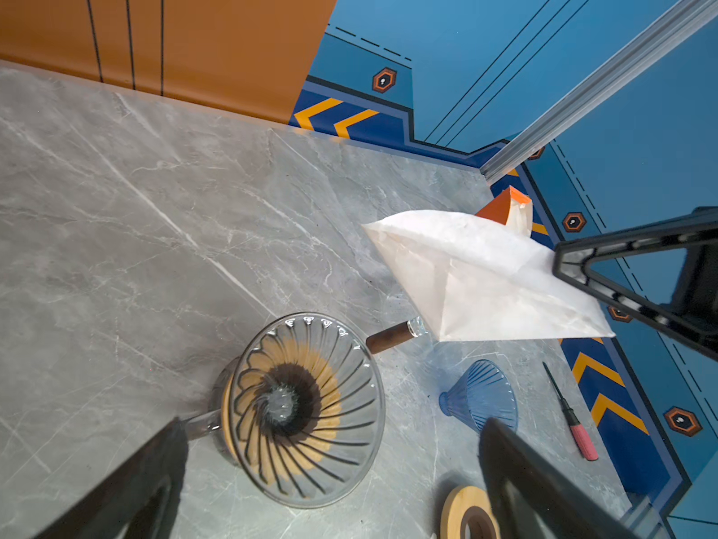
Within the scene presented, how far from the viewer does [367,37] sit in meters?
0.45

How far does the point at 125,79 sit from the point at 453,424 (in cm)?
66.4

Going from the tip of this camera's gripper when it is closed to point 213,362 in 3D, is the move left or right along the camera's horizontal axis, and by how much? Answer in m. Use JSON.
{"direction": "left", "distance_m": 0.152}

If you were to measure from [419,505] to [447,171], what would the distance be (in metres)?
0.62

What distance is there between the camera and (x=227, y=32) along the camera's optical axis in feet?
1.27

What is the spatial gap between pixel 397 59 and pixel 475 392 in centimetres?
50.0

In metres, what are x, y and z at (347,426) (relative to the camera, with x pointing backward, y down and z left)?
(-0.230, 0.110, 0.010)

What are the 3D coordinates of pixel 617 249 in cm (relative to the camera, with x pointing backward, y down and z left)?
(-16.2, -0.9, -12.9)

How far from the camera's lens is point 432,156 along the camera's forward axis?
0.77 m

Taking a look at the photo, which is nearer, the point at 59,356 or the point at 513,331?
the point at 513,331

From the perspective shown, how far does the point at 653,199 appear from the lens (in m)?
0.63

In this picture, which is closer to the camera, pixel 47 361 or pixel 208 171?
pixel 47 361

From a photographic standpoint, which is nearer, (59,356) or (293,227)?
(59,356)

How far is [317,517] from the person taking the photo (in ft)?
1.05

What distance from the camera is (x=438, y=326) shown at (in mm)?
191

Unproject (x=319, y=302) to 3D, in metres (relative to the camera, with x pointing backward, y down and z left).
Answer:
(-0.418, 0.042, 0.057)

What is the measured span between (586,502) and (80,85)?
56.0cm

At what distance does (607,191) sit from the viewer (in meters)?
0.68

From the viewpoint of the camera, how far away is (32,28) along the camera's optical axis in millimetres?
318

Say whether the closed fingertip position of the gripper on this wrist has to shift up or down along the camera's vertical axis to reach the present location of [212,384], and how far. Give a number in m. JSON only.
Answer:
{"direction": "down", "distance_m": 0.065}

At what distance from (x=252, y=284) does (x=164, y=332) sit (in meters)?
0.11

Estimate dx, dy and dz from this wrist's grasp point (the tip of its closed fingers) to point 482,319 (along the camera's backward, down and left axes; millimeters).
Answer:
(-86, -22, -79)

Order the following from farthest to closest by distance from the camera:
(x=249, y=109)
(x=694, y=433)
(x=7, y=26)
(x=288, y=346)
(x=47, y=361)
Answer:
1. (x=694, y=433)
2. (x=249, y=109)
3. (x=7, y=26)
4. (x=47, y=361)
5. (x=288, y=346)

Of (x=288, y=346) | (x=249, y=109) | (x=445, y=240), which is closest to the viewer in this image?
(x=445, y=240)

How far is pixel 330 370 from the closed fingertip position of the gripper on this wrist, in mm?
154

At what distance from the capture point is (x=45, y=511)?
0.22 metres

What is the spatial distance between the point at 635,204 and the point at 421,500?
26.33 inches
